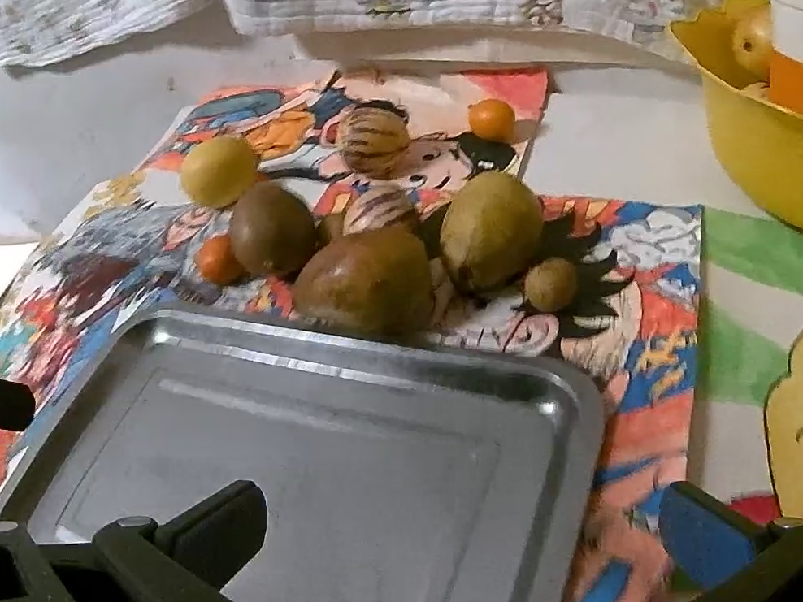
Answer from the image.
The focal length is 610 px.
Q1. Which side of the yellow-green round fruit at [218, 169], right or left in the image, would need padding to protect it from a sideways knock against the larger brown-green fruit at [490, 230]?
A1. Right

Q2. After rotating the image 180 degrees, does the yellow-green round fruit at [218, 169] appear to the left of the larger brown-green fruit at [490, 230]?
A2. No

